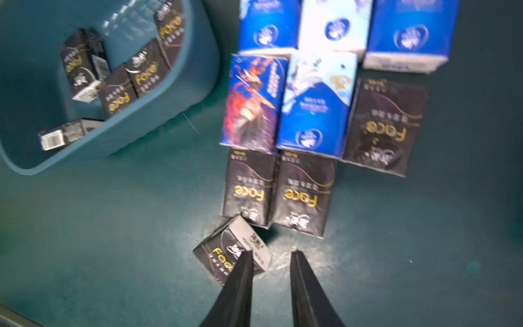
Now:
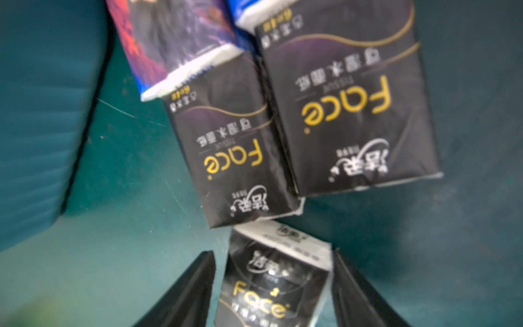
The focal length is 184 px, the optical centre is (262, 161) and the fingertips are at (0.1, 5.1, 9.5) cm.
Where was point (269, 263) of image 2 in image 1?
[238, 252]
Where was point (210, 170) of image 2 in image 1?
[237, 191]
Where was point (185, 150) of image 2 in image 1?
[229, 176]
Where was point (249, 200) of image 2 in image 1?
[248, 213]
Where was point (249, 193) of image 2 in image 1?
[249, 210]
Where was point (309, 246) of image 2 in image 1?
[262, 253]
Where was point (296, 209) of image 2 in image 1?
[265, 226]
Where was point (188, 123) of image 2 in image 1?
[236, 167]
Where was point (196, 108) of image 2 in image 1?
[243, 164]
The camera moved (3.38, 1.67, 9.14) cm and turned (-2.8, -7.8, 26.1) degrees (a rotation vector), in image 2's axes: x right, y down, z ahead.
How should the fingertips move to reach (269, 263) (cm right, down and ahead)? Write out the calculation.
Match in image 1: (238, 252)
Lens distortion: small, but non-square pixels can throw off triangulation
Depth: about 8.3 cm
Right of the camera: about 0.3 cm
Down from the camera: about 4.3 cm
From the fingertips = (right, down, depth) - fingertips = (0.3, 4.3, 8.3) - (0.1, 5.1, 9.5) = (0.2, -0.8, -1.2) cm
Between the fingers? maybe
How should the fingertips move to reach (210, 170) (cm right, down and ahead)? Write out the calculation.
Match in image 1: (237, 191)
Lens distortion: small
With the camera's turn undone = (237, 191) rotated by (2.8, 7.8, -26.1) degrees = (275, 184)
Shift in x = 275 - 210 = 65 px
Pixels from centre = 275 - 262 = 13 px
Depth = (focal length * move right - pixels from centre * move ahead) / shift = (184 * 3.38 - 13 * 9.14) / 65 = (621.92 - 118.82) / 65 = 503.1 / 65 = 7.7 cm
Right of the camera = (x - centre x) * depth / focal length = (210 - 262) * 7.7 / 184 = -2.2 cm
Down from the camera = (y - centre y) * depth / focal length = (170 - 161) * 7.7 / 184 = 0.4 cm
From the fingertips = (right, down, depth) - fingertips = (-2.2, 0.4, 7.7) - (0.1, 5.1, 9.5) = (-2.3, -4.7, -1.8) cm
Between the fingers? no
